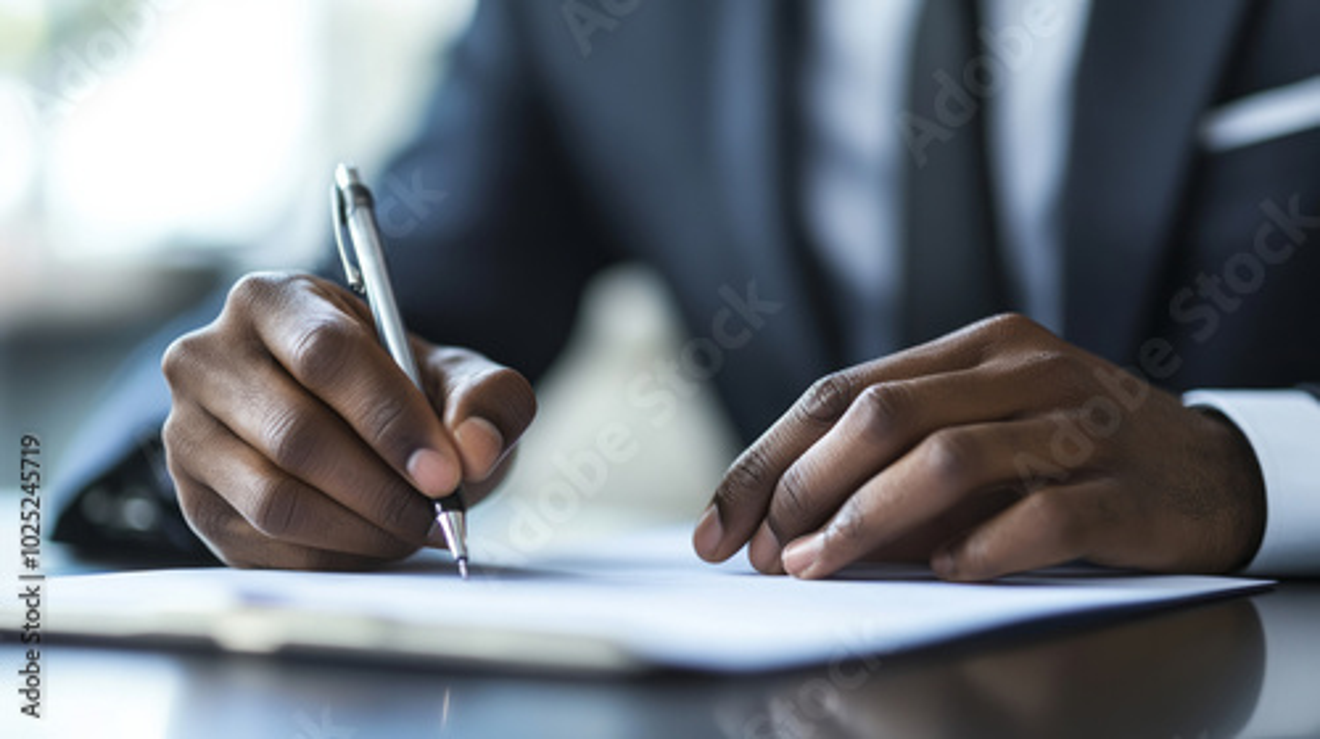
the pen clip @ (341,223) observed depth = 53.9 cm
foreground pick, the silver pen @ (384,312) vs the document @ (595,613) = the document
